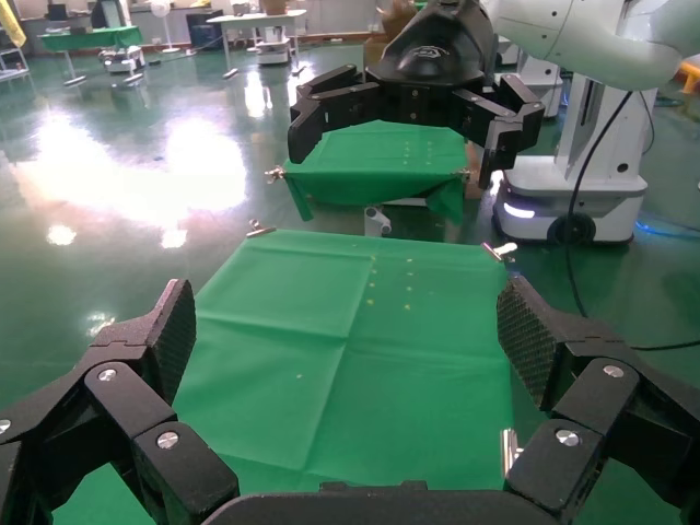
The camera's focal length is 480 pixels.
What depth does the camera see the surface at (219,347) at?
A. 433 mm
B. 771 mm
C. 243 mm
D. 1373 mm
B. 771 mm
What's the length of the vector from the surface at (346,416) to the surface at (436,197)?
A. 920 mm
B. 112 mm
C. 226 mm
D. 456 mm
A. 920 mm
distance camera the surface at (438,378)
A. 5486 mm
B. 1444 mm
C. 2815 mm
D. 741 mm
D. 741 mm
Which is closer to where the photo was taken from, the surface at (382,326) or the surface at (436,197)?
A. the surface at (436,197)
B. the surface at (382,326)
B. the surface at (382,326)
Is the surface at (401,430) out past 500 mm from the camera?
A. Yes
B. No
A. Yes
What distance separates the surface at (401,430) from the surface at (438,378)?
A. 253 mm
B. 115 mm
C. 1216 mm
D. 554 mm
B. 115 mm
So how far away from us is the surface at (228,360) in this picture?
A. 1474 mm
B. 748 mm
B. 748 mm
